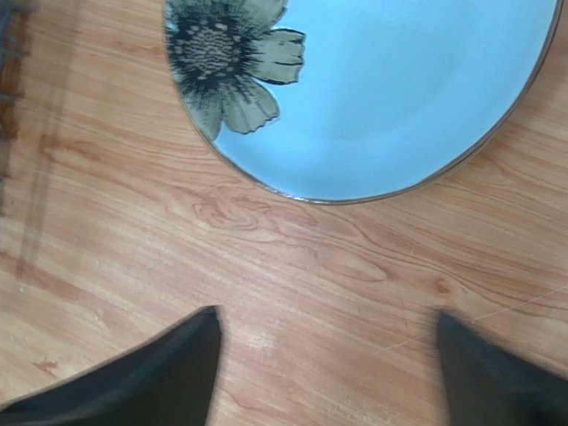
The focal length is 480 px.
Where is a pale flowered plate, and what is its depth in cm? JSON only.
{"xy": [348, 94], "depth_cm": 24.8}
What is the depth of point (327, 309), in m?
0.28
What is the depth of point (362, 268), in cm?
27.6
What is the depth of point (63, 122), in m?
0.32
